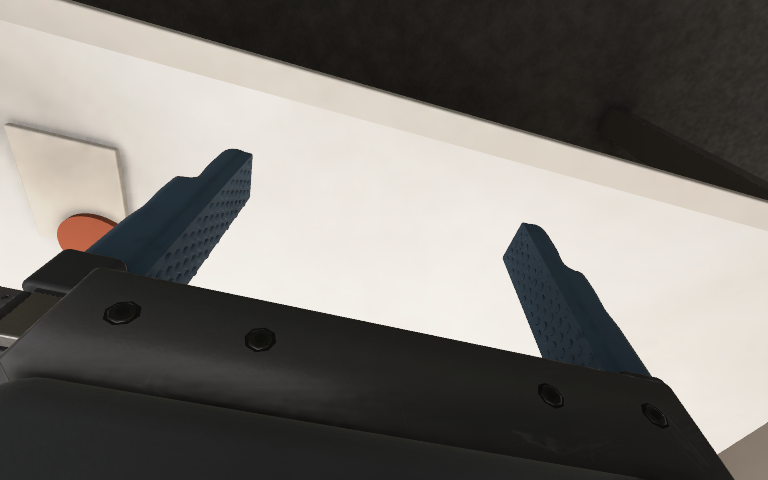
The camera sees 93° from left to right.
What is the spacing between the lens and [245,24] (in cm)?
94.4

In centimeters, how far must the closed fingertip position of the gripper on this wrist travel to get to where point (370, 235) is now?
25.9

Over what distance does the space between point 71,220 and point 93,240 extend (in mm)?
28

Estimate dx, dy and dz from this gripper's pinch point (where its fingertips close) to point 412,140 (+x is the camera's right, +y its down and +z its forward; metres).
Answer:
(0.026, -0.082, 0.197)

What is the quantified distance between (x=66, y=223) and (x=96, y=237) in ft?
0.10

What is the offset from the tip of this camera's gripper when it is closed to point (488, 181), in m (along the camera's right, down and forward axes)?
(0.104, -0.046, 0.218)

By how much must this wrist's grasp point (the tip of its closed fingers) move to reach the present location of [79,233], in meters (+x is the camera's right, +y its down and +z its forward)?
(-0.335, 0.006, 0.249)

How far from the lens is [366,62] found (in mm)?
986

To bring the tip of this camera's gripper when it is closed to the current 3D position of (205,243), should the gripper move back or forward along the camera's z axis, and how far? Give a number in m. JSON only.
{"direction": "back", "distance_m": 0.042}

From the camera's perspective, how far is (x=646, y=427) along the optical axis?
0.06m

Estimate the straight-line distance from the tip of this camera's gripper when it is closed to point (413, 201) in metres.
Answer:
0.24

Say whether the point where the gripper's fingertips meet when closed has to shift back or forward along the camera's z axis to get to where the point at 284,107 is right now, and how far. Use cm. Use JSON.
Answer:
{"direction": "forward", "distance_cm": 18.3}

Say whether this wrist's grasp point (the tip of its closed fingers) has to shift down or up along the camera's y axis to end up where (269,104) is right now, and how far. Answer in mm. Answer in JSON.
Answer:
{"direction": "up", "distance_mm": 111}

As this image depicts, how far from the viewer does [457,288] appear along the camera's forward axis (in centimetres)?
45.1

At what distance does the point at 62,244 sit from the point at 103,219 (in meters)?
0.07

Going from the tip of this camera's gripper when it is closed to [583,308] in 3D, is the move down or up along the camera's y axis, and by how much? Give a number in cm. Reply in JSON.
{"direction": "down", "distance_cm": 3.3}

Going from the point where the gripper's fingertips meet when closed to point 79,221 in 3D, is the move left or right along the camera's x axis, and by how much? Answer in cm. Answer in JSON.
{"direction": "left", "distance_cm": 32.7}

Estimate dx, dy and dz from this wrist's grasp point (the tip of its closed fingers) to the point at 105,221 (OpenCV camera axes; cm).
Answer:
(-30.0, -0.7, 24.1)

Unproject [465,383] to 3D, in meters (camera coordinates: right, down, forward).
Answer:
(0.014, 0.024, 0.062)

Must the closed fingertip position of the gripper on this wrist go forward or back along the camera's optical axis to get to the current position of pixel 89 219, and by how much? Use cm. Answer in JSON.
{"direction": "forward", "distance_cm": 23.9}
